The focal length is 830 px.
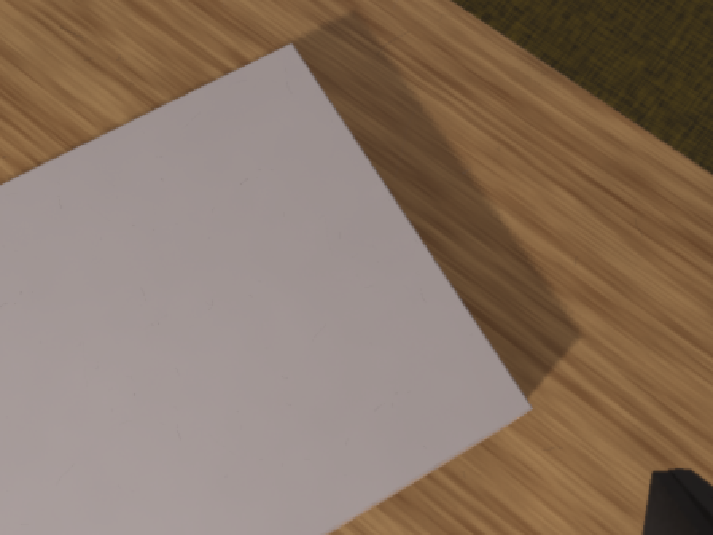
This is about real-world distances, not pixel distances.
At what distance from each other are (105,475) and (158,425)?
24 mm

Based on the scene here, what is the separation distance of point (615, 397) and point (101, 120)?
0.859 ft

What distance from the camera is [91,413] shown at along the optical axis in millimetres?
283

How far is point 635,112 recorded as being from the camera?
4.741 ft

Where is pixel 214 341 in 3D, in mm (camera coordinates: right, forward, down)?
(-51, 294, 27)

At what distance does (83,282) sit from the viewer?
0.299 m

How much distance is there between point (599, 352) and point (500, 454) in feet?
0.204

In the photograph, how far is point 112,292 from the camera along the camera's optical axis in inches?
11.74

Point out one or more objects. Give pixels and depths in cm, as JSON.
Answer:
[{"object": "box", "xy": [171, 360], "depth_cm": 29.1}]

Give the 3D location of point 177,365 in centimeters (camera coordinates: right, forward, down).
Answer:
(-6.4, 29.1, 3.5)

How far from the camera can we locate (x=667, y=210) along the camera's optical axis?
382 millimetres

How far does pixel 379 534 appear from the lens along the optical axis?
12.95 inches

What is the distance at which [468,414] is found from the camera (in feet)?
0.952

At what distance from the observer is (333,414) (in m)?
0.288

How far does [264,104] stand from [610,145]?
0.550 ft
